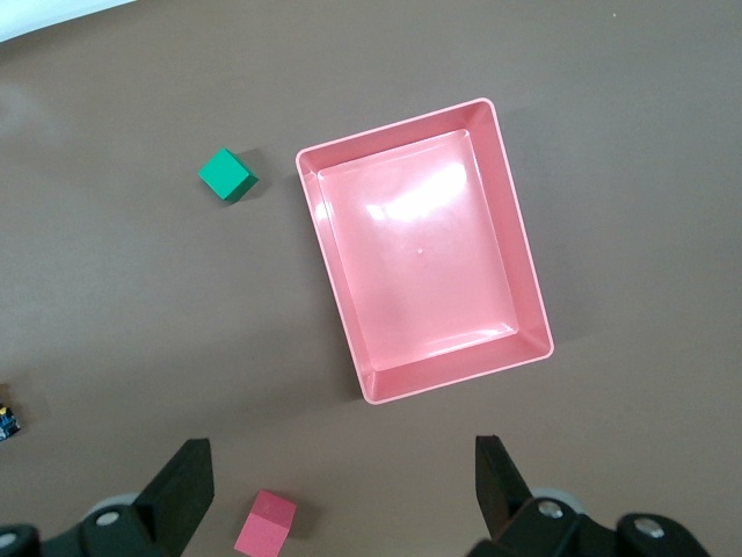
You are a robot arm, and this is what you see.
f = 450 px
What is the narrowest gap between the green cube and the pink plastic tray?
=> Roughly 2.8 inches.
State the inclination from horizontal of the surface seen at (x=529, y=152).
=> Roughly 0°.
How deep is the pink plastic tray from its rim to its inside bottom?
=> Roughly 3.5 inches.
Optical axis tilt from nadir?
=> Roughly 6°.
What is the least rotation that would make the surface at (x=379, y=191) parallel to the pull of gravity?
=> Roughly 89°.
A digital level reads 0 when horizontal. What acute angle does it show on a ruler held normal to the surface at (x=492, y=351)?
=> Roughly 7°.
